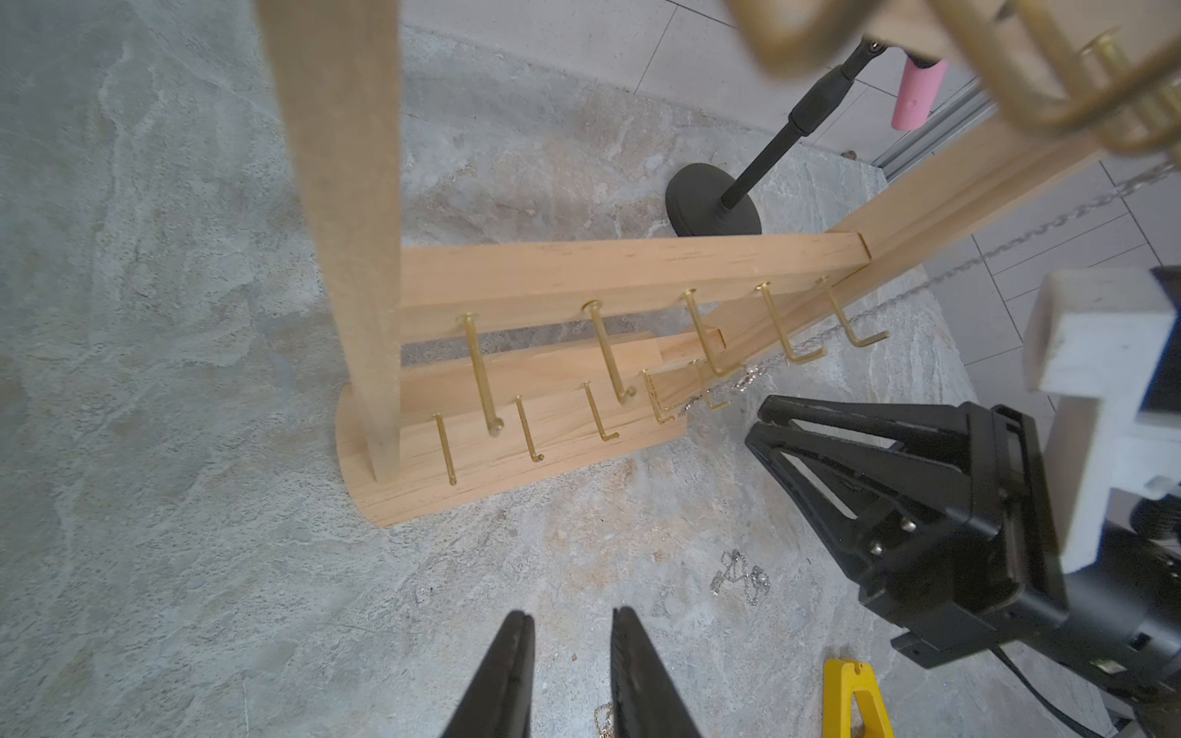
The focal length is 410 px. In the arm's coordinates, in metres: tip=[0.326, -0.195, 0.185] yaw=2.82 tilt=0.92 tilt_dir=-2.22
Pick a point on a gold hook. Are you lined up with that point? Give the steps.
Gold hook: pixel (764, 288)
Going straight down, the gripper lands at: (460, 588)
Gap right in the image ≈ 0.080 m
Gap up in the image ≈ 0.105 m
Image right, in the arm's axes = (cos(yaw), sin(yaw)) = (cos(2.82), sin(2.82)) = (-0.949, 0.316)
Image up, in the arm's axes = (-sin(yaw), cos(yaw)) = (-0.316, -0.949)
Move = gap right * image right + gap up * image up = 0.080 * (-0.949, 0.316) + 0.105 * (-0.316, -0.949) = (-0.109, -0.074) m
New position = tip + move = (0.326, -0.195) + (-0.109, -0.074) = (0.217, -0.269) m
Distance to move = sqrt((-0.109)^2 + (-0.074)^2) = 0.132 m
Lined up (within 0.02 m)? 0.132 >= 0.02, so no
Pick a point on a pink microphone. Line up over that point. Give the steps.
Pink microphone: pixel (920, 88)
Going straight down, the gripper lands at: (460, 588)
Gap right in the image ≈ 0.259 m
Gap up in the image ≈ 0.301 m
Image right, in the arm's axes = (cos(yaw), sin(yaw)) = (cos(2.82), sin(2.82)) = (-0.949, 0.316)
Image up, in the arm's axes = (-sin(yaw), cos(yaw)) = (-0.316, -0.949)
Move = gap right * image right + gap up * image up = 0.259 * (-0.949, 0.316) + 0.301 * (-0.316, -0.949) = (-0.341, -0.204) m
New position = tip + move = (0.326, -0.195) + (-0.341, -0.204) = (-0.015, -0.399) m
Distance to move = sqrt((-0.341)^2 + (-0.204)^2) = 0.397 m
Lined up already (within 0.02 m)? 0.397 >= 0.02, so no
